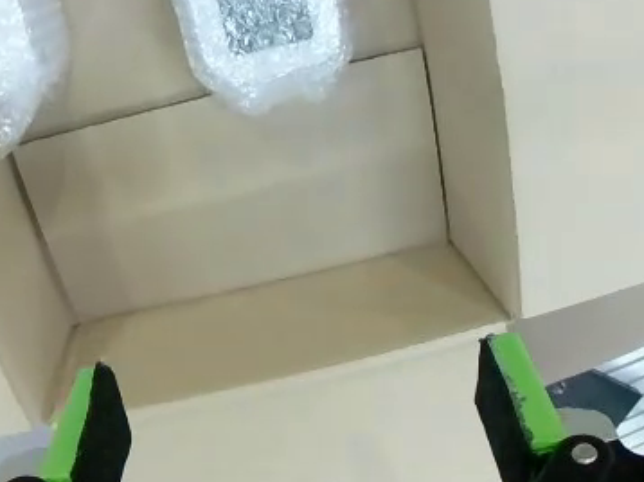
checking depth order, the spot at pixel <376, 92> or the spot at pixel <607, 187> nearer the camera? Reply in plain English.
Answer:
The spot at pixel <607, 187> is the nearer one.
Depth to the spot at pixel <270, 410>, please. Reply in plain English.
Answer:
12.8 in, roughly.
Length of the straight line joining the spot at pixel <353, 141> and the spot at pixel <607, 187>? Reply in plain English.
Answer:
That's roughly 5.9 in.
